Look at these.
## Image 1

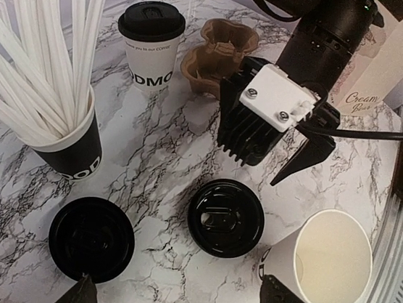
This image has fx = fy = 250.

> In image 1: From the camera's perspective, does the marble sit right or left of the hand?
Left
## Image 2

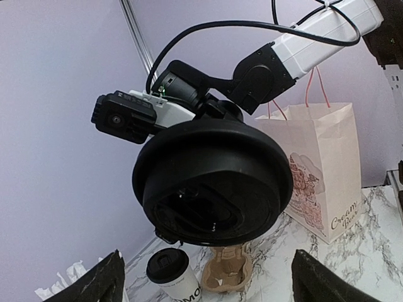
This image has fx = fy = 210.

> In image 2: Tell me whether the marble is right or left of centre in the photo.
Right
